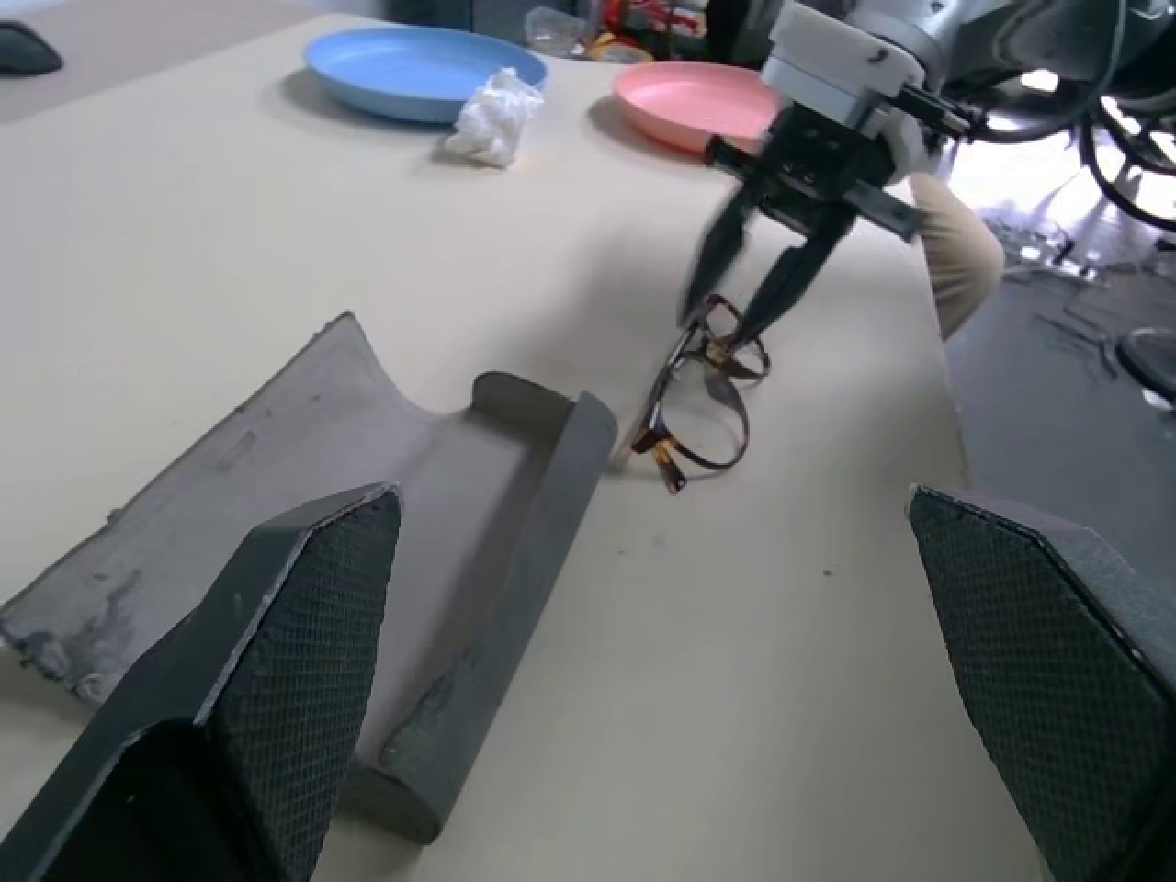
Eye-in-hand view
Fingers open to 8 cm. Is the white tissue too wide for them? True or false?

False

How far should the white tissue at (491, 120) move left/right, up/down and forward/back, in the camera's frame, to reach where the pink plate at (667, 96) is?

Right 13.5 cm, up 9.7 cm, forward 16.8 cm

